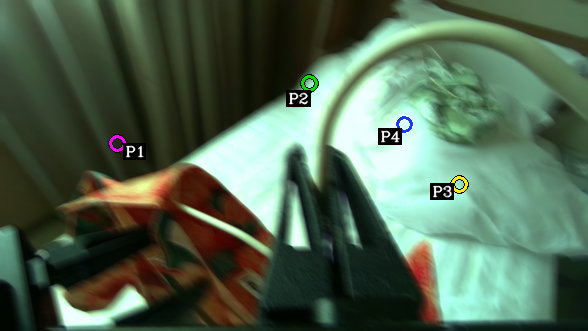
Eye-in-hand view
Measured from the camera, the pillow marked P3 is 0.842 metres away.
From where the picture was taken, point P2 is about 1.304 metres away.
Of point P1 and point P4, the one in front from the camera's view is point P4.
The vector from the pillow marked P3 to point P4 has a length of 0.234 metres.
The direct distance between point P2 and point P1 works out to 1.108 metres.
